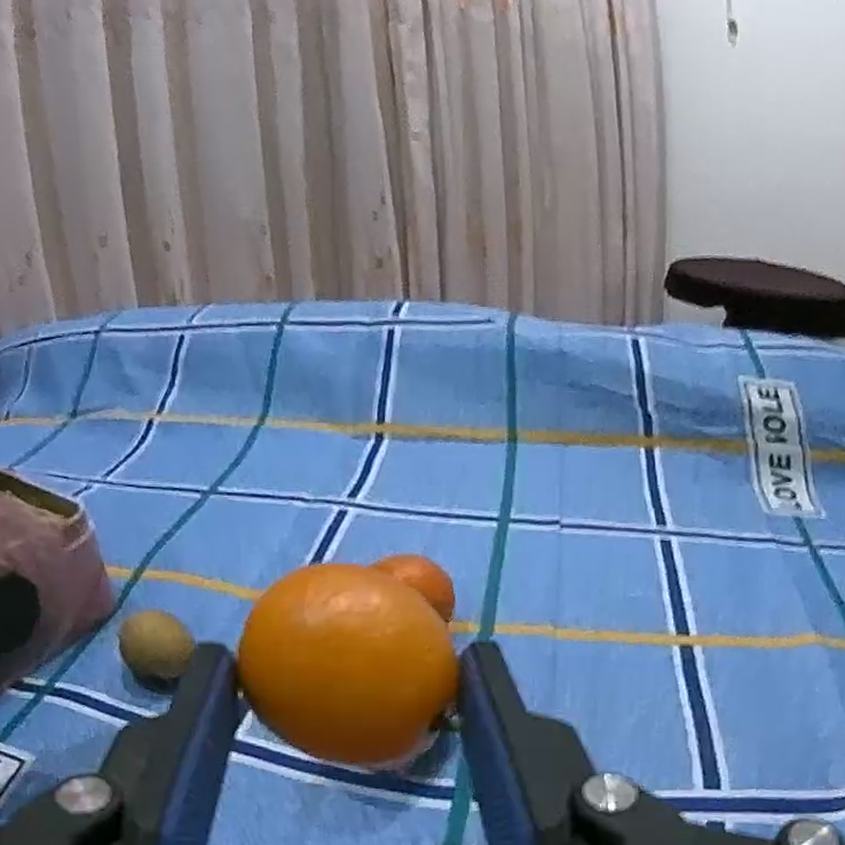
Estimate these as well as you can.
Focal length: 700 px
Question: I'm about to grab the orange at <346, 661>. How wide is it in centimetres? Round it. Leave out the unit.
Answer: 4

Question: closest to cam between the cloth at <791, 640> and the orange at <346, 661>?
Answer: orange

